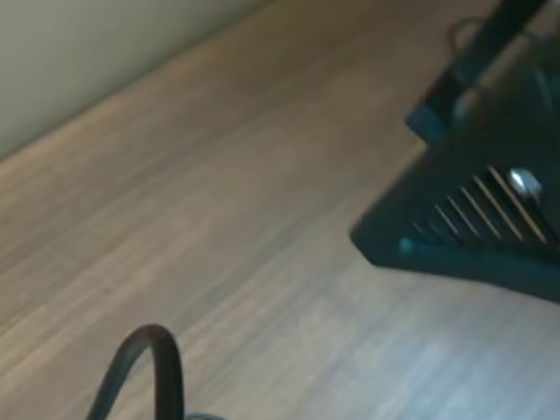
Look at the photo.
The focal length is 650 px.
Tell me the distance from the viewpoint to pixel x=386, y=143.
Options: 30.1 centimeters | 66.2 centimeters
66.2 centimeters
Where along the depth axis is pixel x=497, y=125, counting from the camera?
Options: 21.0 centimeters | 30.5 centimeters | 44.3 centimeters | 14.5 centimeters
14.5 centimeters
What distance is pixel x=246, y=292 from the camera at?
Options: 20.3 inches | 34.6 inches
20.3 inches
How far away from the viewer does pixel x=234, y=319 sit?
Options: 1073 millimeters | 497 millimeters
497 millimeters
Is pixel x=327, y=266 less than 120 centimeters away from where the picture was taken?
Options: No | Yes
Yes
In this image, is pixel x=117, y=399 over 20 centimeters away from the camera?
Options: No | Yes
Yes
